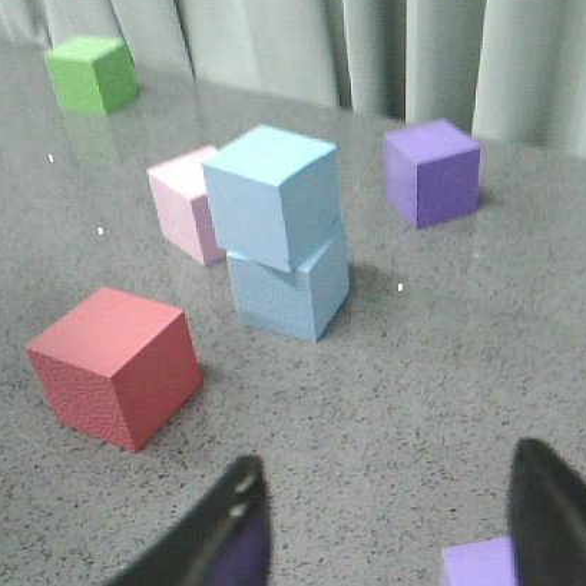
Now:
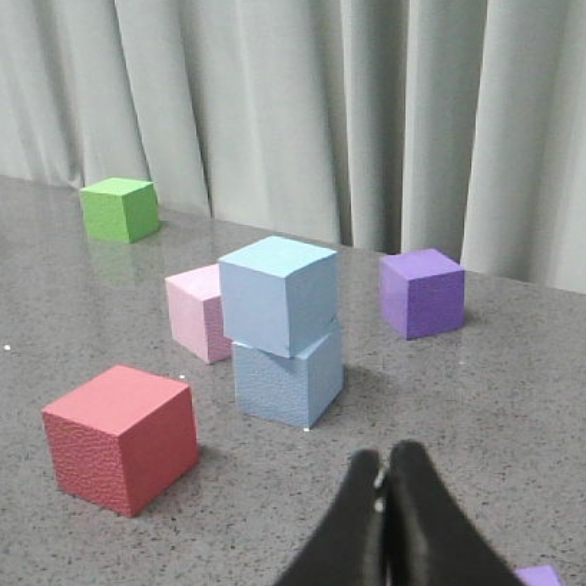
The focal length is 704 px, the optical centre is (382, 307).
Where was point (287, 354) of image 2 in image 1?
[287, 268]
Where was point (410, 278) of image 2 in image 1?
[418, 162]
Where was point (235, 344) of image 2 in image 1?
[230, 255]
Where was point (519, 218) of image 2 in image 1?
[539, 75]
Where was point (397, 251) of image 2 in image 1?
[402, 113]
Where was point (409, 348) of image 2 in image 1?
[419, 239]
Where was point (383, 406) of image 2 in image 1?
[393, 311]
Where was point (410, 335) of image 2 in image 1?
[420, 224]
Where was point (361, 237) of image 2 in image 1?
[361, 98]
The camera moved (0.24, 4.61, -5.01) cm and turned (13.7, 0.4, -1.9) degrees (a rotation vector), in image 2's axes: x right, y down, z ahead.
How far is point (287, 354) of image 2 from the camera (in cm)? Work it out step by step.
In image 1: (287, 268)
Lens distortion: small
Corrected for the turn = (287, 268) rotated by (-13.7, -0.4, 1.9) degrees = (279, 435)
Parallax in y = 435 - 354 = 81 px
Pixels from centre = 435 - 307 = 128 px
Depth = (focal length * move down - pixels from centre * move ahead) / parallax = (704 * 4.61 - 128 * (-5.01)) / 81 = (3245.44 - (-641.28)) / 81 = 3886.72 / 81 = 48.0 cm
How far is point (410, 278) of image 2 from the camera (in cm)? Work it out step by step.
In image 1: (418, 162)
Lens distortion: small
Corrected for the turn = (418, 162) rotated by (-13.7, -0.4, 1.9) degrees = (414, 333)
Parallax in y = 333 - 278 = 55 px
Pixels from centre = 333 - 307 = 26 px
Depth = (focal length * move down - pixels from centre * move ahead) / parallax = (704 * 4.61 - 26 * (-5.01)) / 55 = (3245.44 - (-130.26)) / 55 = 3375.7 / 55 = 61.4 cm
